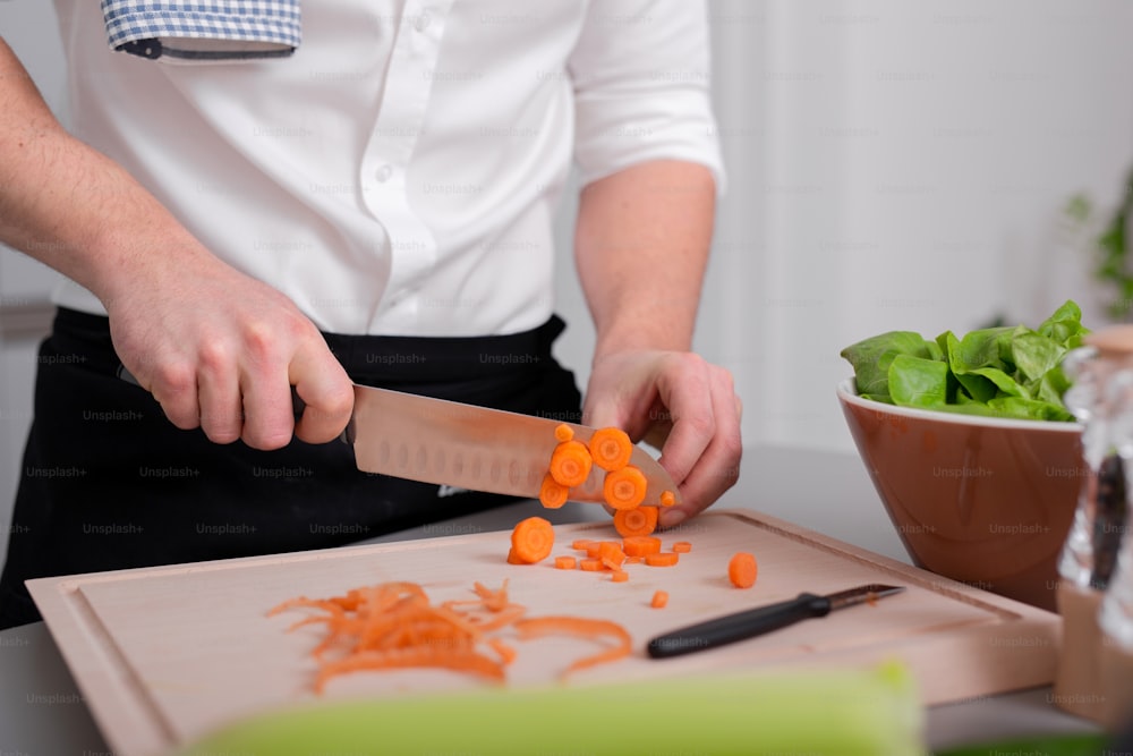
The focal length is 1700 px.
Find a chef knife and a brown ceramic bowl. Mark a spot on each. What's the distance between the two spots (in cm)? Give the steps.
Chef knife: at (467, 443), depth ≈ 92.0 cm
Brown ceramic bowl: at (973, 492), depth ≈ 78.3 cm
Offset across the image ≈ 24.1 cm
Depth offset = 92.0 − 78.3 = 13.7 cm
Straight-line distance = √(offset across the image² + depth offset²) = √(24.1² + 13.7²) = 27.7 cm
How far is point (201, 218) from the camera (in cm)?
102.7
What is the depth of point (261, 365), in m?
0.85
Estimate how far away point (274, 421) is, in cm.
86.7
